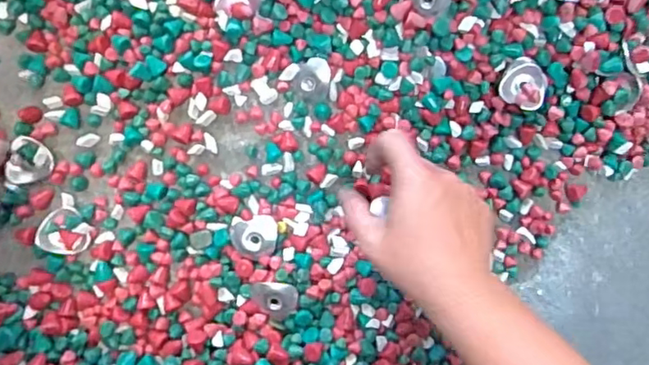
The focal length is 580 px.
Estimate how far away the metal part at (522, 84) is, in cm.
45.2
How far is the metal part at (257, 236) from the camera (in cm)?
44.6
